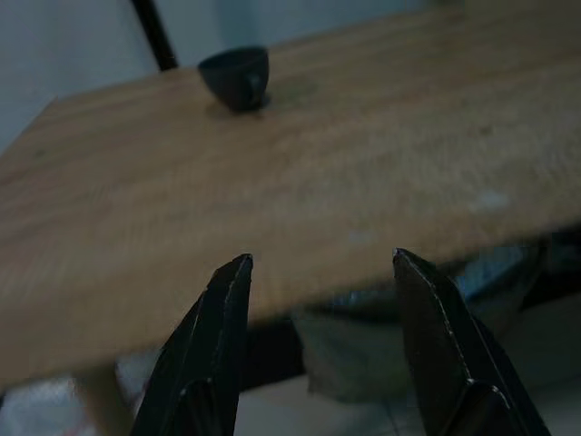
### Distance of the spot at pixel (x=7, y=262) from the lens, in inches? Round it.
12 inches

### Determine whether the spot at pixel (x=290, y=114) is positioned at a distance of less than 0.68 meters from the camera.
yes

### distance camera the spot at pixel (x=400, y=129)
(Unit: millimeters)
342 millimeters

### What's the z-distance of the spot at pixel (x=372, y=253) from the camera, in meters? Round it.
0.22 meters

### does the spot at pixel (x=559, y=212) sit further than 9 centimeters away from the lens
yes

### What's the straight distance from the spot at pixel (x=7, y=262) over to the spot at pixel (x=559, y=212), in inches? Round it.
16 inches

